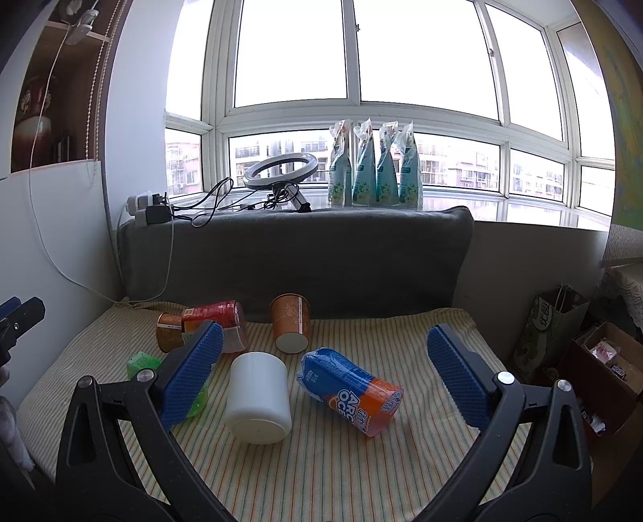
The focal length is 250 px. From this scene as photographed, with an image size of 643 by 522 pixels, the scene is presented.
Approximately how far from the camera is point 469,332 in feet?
1.201

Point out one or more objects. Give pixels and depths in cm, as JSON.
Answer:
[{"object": "brown paper cup", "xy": [291, 322], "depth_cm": 36.2}, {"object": "white cup", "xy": [259, 398], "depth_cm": 20.9}, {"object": "striped cloth", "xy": [342, 461], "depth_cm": 18.8}, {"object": "blue-orange packet", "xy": [350, 390], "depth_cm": 22.9}]

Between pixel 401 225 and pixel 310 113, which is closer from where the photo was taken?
pixel 401 225

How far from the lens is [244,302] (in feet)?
1.598

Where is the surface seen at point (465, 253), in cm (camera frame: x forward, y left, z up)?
(44.9, -29.1, 0.1)

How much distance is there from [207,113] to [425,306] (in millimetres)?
1269

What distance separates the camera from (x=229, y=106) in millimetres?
1035

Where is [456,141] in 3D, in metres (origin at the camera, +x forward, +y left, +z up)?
(1.089, -0.713, 0.608)

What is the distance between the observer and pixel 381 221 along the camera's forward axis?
0.447 metres

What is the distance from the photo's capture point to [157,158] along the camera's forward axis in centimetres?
65.9

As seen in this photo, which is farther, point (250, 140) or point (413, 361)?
point (250, 140)

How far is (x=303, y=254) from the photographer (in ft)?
1.519

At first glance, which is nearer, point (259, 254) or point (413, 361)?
point (413, 361)

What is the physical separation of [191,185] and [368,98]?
37.97 inches

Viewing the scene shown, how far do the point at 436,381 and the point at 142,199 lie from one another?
0.695m

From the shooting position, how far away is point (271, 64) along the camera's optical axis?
98.0cm

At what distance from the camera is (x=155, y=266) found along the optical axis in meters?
0.481

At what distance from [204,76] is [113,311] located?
118.9 centimetres
